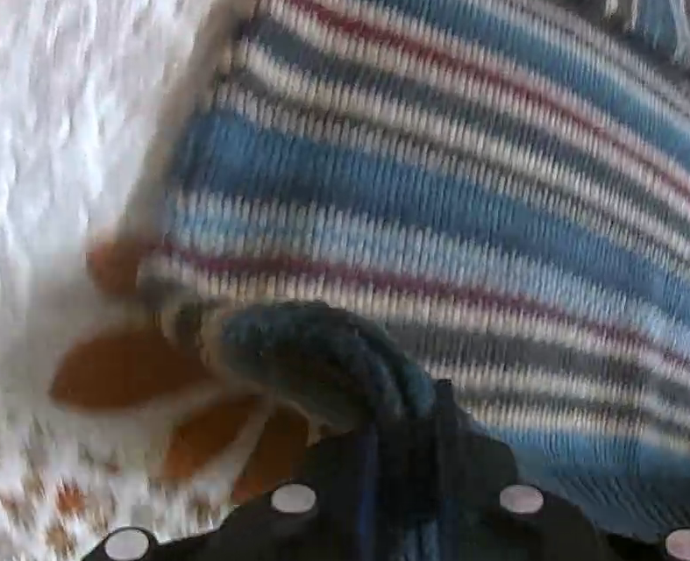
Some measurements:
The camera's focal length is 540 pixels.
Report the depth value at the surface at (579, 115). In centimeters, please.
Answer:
Around 25.2 cm.
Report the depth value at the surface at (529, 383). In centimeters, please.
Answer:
Around 22.2 cm.
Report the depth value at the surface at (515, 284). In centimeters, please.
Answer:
Around 22.6 cm.
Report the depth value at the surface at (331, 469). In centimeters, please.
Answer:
Around 9.1 cm.
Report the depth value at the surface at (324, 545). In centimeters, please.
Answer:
Around 7.6 cm.
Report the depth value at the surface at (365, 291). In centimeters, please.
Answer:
Around 20.3 cm.
